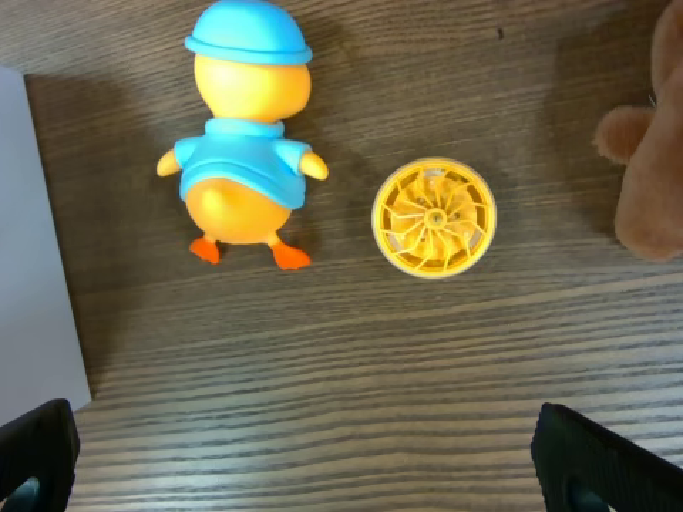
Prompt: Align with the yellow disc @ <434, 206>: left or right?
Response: right

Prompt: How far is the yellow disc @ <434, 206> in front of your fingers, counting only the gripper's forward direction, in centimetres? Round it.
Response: 11 cm

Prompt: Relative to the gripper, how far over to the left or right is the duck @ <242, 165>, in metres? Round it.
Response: 0.03 m left

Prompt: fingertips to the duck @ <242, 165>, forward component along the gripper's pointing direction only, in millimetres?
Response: 116 mm

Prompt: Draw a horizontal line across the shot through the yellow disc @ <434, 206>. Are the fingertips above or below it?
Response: below

